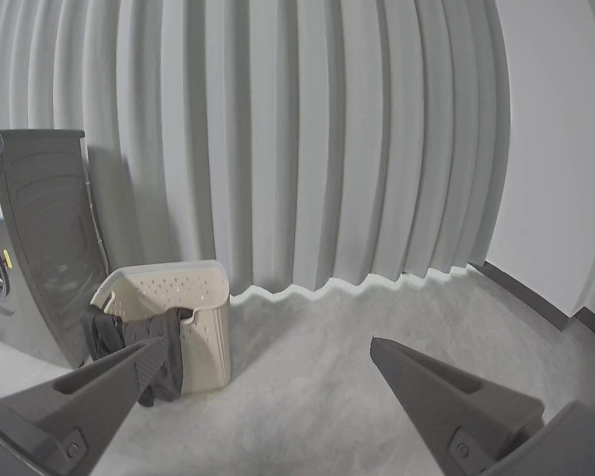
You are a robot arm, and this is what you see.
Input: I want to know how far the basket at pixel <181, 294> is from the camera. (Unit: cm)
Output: 69.2
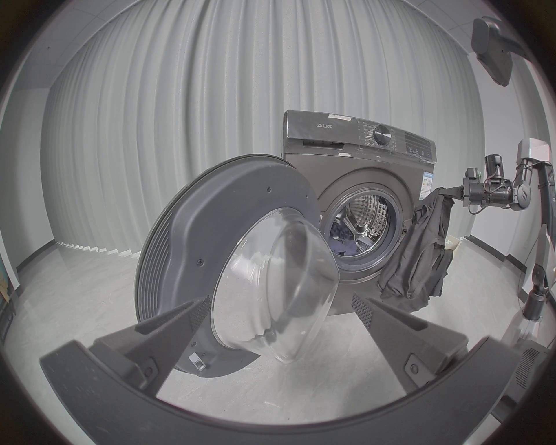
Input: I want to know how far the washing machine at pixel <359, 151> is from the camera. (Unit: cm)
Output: 38.4
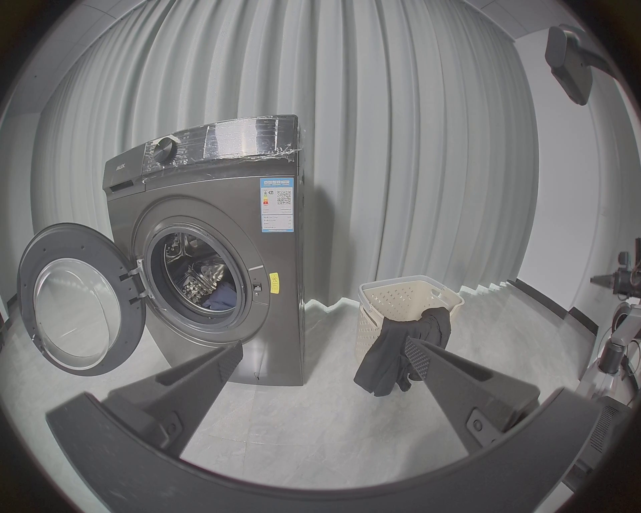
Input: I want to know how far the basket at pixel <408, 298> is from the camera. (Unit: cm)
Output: 75.0
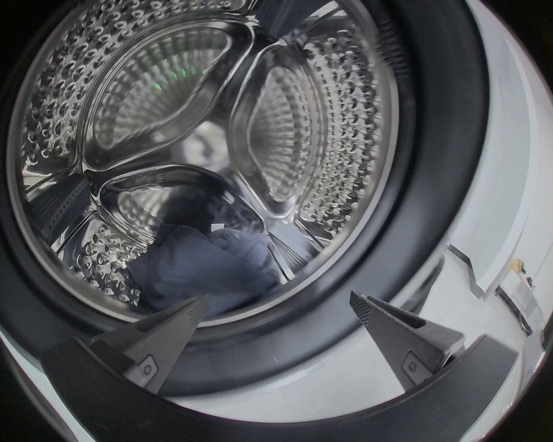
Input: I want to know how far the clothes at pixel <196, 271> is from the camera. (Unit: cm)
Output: 20.0
